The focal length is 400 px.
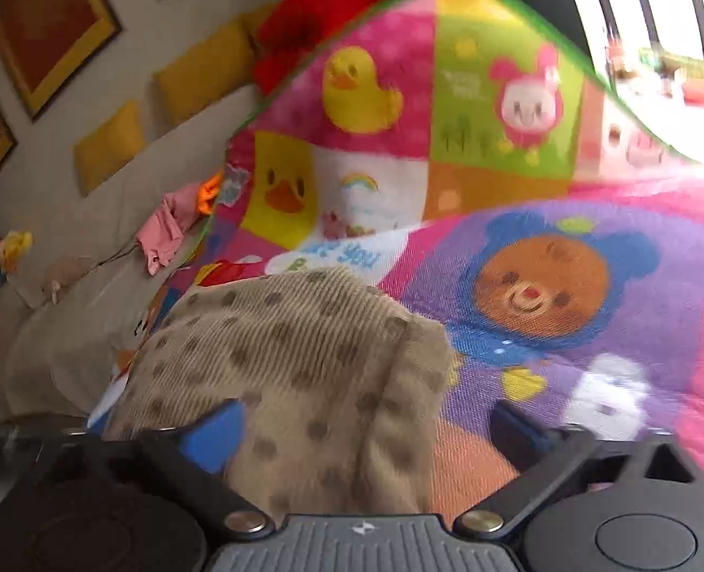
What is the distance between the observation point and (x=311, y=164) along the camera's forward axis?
59.8cm

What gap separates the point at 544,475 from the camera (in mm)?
67

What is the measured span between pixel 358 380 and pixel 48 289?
1711 mm

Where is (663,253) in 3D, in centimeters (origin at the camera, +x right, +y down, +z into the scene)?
(18.5, -2.3, 18.5)

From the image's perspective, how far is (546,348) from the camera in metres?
0.186

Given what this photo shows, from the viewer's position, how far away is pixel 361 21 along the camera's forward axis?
433mm

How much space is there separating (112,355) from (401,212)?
739 mm

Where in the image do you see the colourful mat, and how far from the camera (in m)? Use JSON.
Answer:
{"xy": [628, 278], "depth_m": 0.188}

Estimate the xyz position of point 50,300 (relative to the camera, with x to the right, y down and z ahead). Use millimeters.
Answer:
(-1247, 36, 1315)

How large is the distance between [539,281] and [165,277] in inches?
30.89

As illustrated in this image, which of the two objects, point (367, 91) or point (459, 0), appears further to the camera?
point (367, 91)

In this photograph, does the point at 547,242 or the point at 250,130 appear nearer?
the point at 547,242

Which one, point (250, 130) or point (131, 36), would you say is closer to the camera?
point (250, 130)

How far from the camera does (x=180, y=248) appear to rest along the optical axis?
89.5 cm

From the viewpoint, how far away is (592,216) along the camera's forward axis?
0.773 feet

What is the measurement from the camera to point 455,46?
15.85 inches

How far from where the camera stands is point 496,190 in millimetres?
481

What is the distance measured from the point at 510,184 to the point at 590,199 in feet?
0.754
